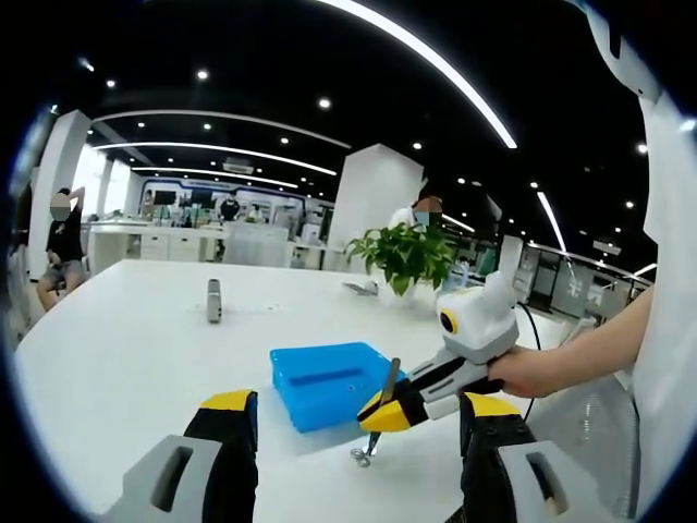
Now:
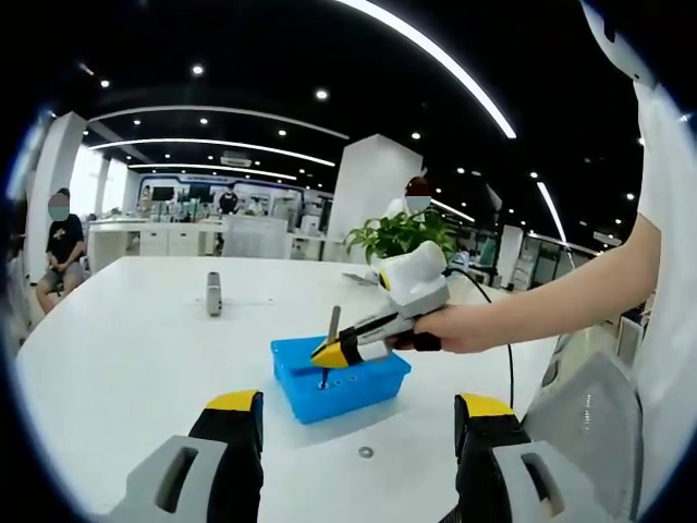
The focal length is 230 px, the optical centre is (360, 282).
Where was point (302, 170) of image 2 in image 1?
[303, 178]
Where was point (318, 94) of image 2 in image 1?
[321, 102]
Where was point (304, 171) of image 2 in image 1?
[305, 179]
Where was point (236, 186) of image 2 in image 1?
[238, 193]
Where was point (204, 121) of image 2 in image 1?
[207, 126]
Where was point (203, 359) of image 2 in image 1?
[202, 365]
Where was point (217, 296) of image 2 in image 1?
[217, 303]
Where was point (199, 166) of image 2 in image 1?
[202, 171]
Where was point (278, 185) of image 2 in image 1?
[279, 193]
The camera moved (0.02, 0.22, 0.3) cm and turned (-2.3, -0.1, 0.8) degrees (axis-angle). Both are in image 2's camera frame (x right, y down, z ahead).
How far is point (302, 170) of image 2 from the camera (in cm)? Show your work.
Match in image 1: (303, 178)
Lens distortion: too large to triangulate
Estimated depth ≈ 470.5 cm
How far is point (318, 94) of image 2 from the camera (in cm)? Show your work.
Match in image 1: (321, 102)
Lens distortion: too large to triangulate
Estimated depth ≈ 221.6 cm
